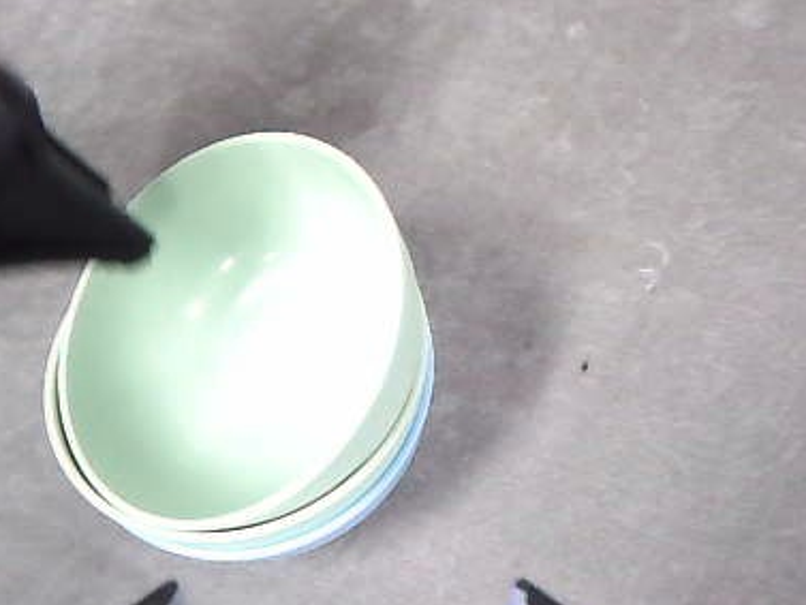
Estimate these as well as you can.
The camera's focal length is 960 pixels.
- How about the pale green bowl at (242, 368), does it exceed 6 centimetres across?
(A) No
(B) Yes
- (B)
